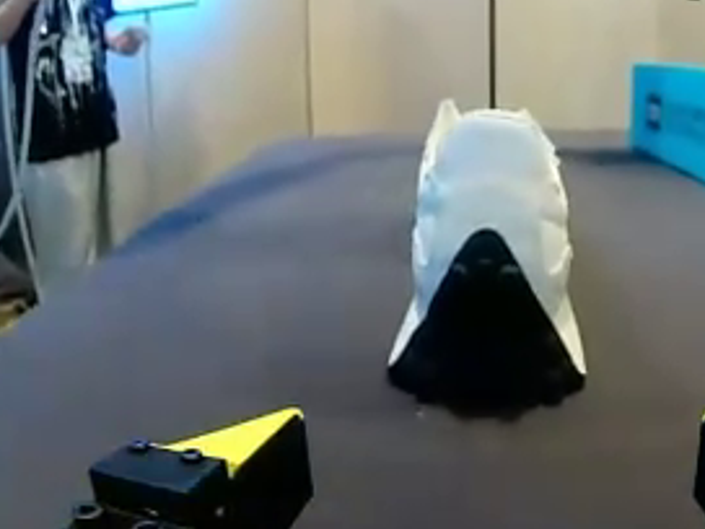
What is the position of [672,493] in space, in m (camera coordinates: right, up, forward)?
(0.108, -0.086, 0.159)

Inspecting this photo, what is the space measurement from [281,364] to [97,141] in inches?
55.36

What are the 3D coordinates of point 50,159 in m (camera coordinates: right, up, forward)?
(-0.859, 0.258, 1.333)

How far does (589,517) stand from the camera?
6.30 inches

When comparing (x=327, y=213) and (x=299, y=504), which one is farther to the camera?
(x=327, y=213)

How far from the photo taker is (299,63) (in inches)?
81.56

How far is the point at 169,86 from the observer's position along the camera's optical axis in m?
1.933

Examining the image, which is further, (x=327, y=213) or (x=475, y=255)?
(x=327, y=213)

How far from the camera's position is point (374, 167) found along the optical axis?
75.0 centimetres

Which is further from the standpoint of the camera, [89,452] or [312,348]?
[312,348]

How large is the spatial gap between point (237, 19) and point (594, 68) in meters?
1.353

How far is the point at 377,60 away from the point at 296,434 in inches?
76.15

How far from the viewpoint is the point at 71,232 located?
1445 mm

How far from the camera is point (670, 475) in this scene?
168 mm

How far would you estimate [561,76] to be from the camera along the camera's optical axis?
167.3 cm

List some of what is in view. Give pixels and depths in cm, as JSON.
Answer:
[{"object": "sneaker", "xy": [483, 247], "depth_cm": 20.4}]

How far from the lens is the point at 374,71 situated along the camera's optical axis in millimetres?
1919

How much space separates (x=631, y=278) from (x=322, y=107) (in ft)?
6.213
